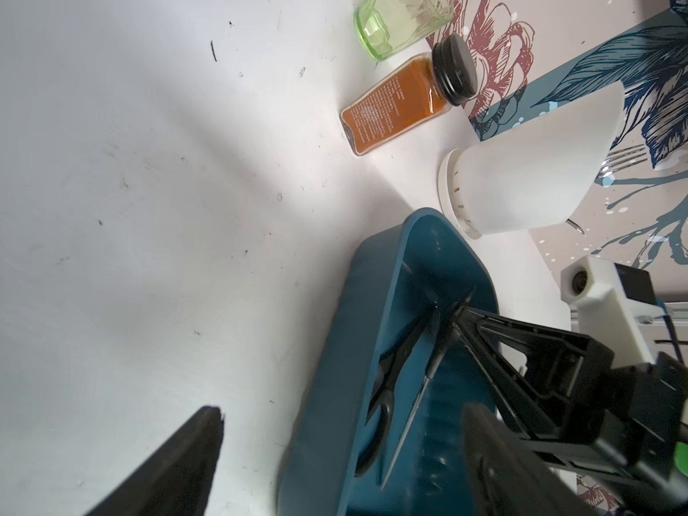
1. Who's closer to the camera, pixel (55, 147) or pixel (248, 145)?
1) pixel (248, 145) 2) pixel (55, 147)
2
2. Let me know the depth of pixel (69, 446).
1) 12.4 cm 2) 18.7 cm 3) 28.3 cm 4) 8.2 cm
1
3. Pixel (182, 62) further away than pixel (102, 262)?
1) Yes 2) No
1
